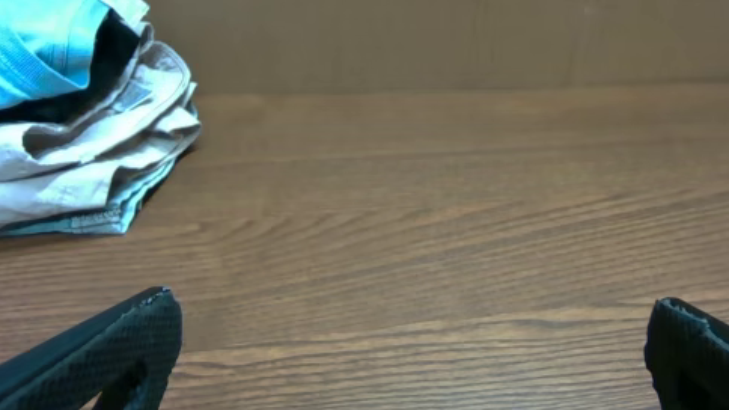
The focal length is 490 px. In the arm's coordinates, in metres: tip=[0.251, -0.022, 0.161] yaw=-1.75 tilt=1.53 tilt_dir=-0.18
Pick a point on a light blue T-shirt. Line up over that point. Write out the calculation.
Light blue T-shirt: pixel (18, 15)
Spot straight below the gripper: below the picture
Gap right in the picture: about -0.278 m
Gap up in the picture: about 0.270 m
Picture right, in the arm's axes = (cos(yaw), sin(yaw)) = (cos(-1.75), sin(-1.75)) = (-0.178, -0.984)
Picture up, in the arm's axes = (-sin(yaw), cos(yaw)) = (0.984, -0.178)
Move = gap right * picture right + gap up * picture up = -0.278 * (-0.178, -0.984) + 0.270 * (0.984, -0.178) = (0.315, 0.225) m
New position = tip + move = (0.251, -0.022) + (0.315, 0.225) = (0.566, 0.203) m
Distance to move = sqrt(0.315^2 + 0.225^2) = 0.387 m
Lined up already (within 0.02 m)? 0.387 >= 0.02, so no
